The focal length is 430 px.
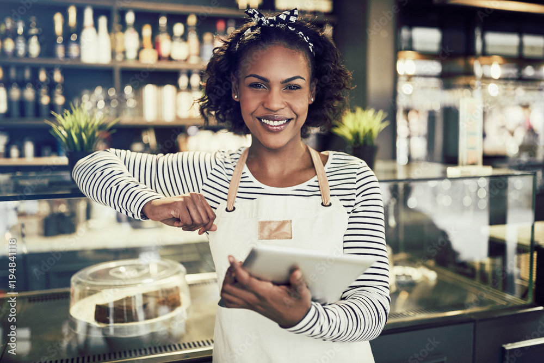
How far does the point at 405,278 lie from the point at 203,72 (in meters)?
1.09

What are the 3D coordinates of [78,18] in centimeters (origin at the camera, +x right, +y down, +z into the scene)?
(-130, -109, 290)

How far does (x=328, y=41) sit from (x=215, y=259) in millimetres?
677

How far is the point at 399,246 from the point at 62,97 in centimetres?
239

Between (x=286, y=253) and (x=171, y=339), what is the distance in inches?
26.8

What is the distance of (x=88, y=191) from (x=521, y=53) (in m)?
4.15

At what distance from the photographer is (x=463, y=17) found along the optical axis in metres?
3.58

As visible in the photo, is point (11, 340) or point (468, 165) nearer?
point (11, 340)

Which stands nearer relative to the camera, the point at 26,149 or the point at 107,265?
the point at 107,265

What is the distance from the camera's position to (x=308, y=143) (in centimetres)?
342

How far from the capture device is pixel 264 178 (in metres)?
1.16

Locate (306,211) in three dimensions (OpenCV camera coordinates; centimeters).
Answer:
(9, 8, 108)

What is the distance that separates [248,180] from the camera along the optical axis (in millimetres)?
1144

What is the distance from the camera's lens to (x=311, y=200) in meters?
1.10

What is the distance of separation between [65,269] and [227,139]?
6.25 feet

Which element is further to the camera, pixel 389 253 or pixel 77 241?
pixel 389 253

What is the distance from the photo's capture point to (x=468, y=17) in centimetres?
359

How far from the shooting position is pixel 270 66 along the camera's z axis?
105cm

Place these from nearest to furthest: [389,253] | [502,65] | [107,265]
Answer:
[107,265] < [389,253] < [502,65]

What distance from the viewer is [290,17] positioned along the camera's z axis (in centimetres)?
112

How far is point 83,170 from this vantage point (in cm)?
115

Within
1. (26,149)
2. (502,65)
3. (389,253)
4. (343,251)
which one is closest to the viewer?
(343,251)

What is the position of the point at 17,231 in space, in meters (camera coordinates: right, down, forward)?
(-0.71, 0.14, 1.21)
